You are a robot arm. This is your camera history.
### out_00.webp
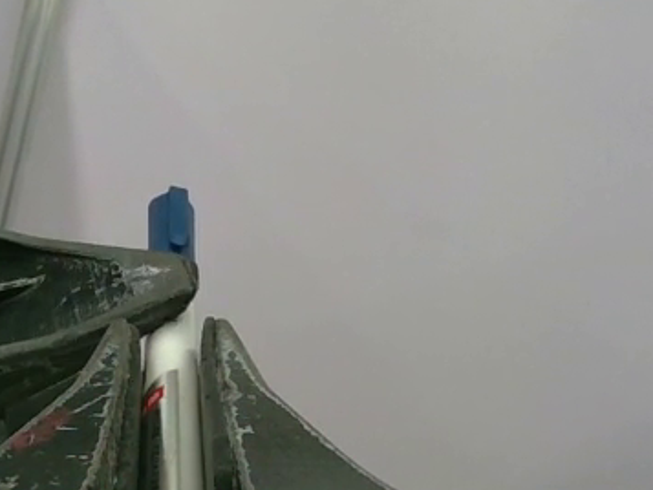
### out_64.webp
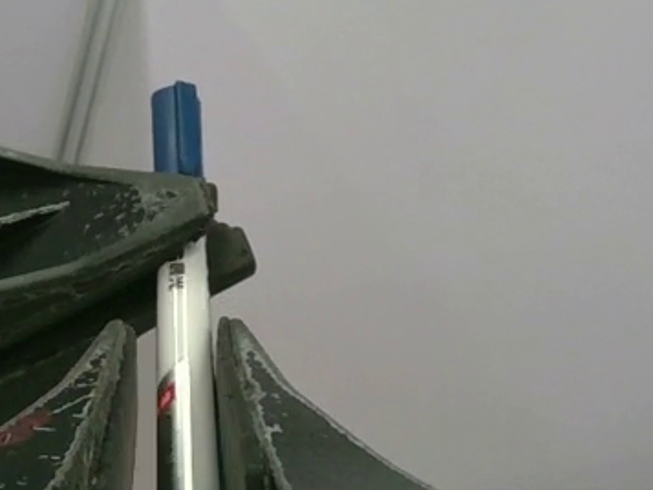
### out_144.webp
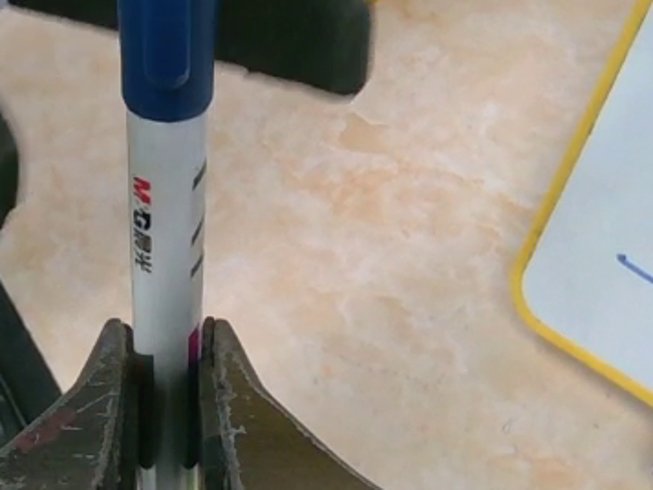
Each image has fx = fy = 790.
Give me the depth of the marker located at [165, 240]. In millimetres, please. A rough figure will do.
105 millimetres
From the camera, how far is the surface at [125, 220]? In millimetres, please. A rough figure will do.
503 millimetres
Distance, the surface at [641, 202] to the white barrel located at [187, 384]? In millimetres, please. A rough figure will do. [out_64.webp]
700 millimetres
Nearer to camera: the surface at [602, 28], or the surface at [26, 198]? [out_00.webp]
The surface at [602, 28]
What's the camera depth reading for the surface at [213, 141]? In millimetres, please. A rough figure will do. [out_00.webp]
891 millimetres
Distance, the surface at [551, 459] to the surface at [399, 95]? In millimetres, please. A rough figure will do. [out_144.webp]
246 millimetres
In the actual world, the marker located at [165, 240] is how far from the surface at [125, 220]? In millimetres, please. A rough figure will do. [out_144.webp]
414 millimetres
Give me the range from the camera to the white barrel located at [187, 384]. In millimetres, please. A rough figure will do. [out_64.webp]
128 millimetres
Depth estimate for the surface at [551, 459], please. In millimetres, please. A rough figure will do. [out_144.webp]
396 millimetres
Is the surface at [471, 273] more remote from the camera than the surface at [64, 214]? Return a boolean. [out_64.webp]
True
